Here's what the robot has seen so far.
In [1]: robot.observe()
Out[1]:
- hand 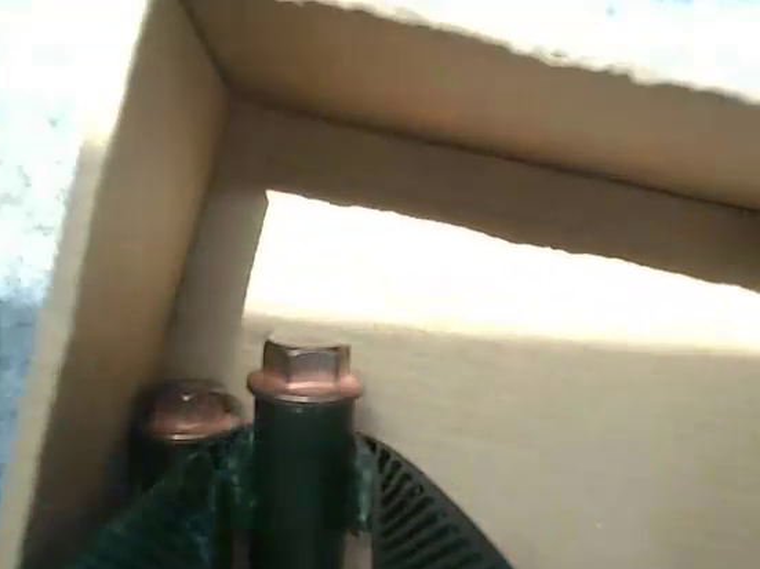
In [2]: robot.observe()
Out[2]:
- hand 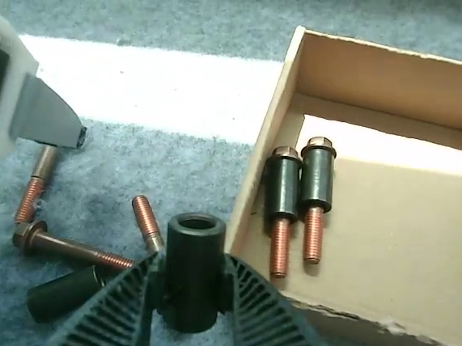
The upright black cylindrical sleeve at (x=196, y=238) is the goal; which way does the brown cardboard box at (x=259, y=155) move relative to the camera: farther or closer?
Closer
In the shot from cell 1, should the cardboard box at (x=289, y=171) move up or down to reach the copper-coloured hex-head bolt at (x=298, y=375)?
Down
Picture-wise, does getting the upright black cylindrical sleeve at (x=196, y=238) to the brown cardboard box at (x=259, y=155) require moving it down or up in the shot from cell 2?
Up
